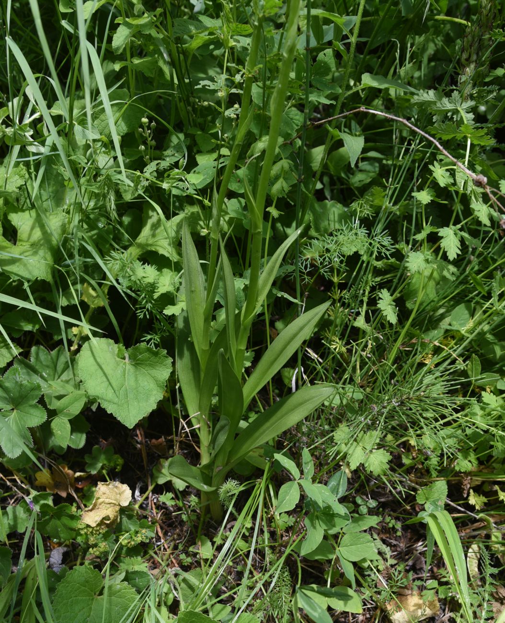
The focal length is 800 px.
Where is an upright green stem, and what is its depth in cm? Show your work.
Position in the image: (235, 151)
Edges: (207, 286), (261, 18)
Size in pixels = sqrt((261 - 207)**2 + (286 - 18)**2) = 273 px
Physical size ~ 20.7 cm
Distance from the camera = focal length * physical size / size in pixels = 800 * 20.7 / 273 = 60.7 cm
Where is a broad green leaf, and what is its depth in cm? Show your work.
Position in the image: (193, 289)
Edges: (185, 220), (202, 363)
Size in pixels = sqrt((202 - 185)**2 + (363 - 220)**2) = 144 px
Physical size ~ 12.2 cm
Distance from the camera = focal length * physical size / size in pixels = 800 * 12.2 / 144 = 67.8 cm
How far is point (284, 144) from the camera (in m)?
0.745
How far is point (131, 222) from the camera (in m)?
0.784
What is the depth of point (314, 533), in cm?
65.8
